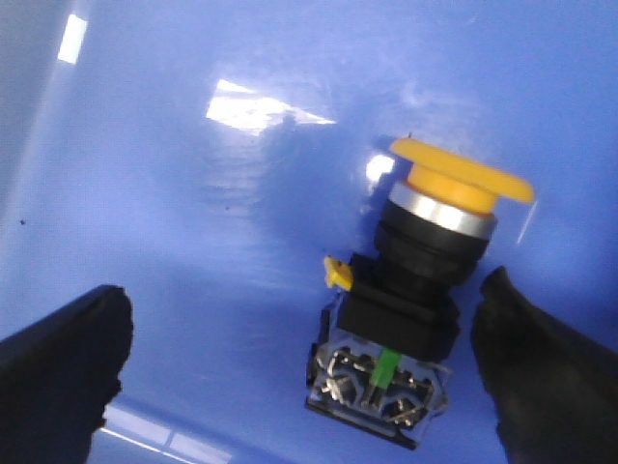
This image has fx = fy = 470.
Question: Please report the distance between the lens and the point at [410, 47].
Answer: 142 millimetres

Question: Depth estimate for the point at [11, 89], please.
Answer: 143 millimetres

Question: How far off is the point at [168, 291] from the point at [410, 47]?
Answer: 108 millimetres

